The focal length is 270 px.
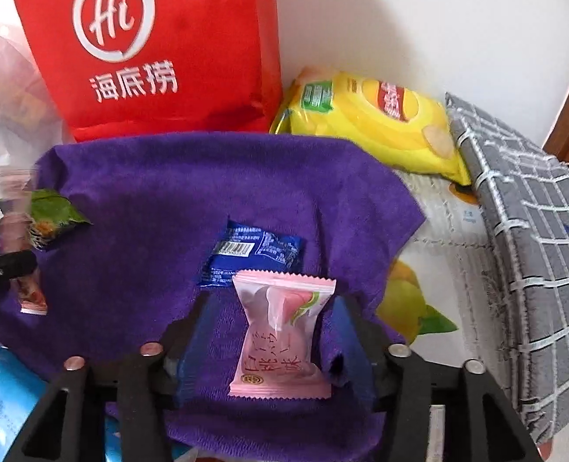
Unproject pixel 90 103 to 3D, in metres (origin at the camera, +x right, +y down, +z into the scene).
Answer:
(-0.183, -0.121, 0.185)

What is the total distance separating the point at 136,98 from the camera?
0.597 feet

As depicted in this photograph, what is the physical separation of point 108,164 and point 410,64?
1.141 ft

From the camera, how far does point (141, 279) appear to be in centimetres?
16.6

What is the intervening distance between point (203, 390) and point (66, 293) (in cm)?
13.5

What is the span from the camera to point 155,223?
0.19 m

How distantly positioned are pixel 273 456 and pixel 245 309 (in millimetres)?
77

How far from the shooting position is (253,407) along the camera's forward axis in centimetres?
11.9

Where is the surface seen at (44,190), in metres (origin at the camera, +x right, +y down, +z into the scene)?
(-0.213, -0.036, 0.167)

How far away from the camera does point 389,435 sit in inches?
1.78

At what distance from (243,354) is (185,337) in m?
0.06

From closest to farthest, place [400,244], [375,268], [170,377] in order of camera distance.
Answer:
[170,377], [375,268], [400,244]

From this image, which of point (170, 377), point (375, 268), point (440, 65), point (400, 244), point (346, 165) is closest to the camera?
point (170, 377)

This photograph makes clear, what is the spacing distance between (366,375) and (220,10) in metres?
0.20

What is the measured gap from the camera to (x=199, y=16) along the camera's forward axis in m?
0.13

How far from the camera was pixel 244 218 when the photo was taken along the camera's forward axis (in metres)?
0.19

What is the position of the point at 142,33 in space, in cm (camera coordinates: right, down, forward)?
(-9.9, -14.1, 13.3)

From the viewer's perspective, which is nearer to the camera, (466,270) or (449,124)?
(466,270)

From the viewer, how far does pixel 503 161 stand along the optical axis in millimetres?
171

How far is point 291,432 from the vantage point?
0.325 feet

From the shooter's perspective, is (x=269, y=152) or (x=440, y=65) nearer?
(x=269, y=152)

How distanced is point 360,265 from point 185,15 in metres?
0.19

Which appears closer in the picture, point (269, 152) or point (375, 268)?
point (375, 268)
